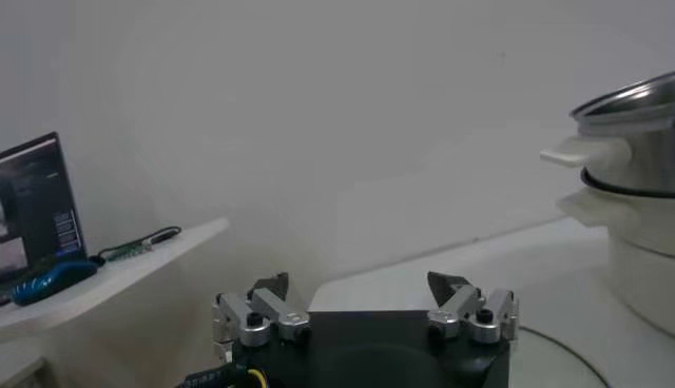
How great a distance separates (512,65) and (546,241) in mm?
315

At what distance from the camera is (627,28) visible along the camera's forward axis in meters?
0.577

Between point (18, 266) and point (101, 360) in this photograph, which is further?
point (101, 360)

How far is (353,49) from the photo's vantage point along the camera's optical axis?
64.6 cm

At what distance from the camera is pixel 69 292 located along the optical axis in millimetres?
406

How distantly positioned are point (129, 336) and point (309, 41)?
0.832m

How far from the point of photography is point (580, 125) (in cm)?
34.4

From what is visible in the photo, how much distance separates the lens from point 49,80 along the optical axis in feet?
2.463

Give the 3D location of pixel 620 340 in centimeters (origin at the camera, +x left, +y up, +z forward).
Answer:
(-27.6, -14.0, 33.8)

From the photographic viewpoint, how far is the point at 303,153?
0.704 metres

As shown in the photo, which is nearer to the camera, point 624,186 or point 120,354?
point 624,186

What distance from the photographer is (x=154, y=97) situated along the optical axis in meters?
0.725

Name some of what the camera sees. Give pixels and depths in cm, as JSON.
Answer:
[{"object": "steamer", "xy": [633, 117], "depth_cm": 27.3}]

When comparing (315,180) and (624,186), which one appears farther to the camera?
(315,180)

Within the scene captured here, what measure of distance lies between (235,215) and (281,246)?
119 millimetres

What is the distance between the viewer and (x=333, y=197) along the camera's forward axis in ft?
2.345

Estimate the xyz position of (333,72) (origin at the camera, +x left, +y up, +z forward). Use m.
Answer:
(0.013, 0.238, 0.661)

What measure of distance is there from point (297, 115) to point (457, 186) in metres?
0.342
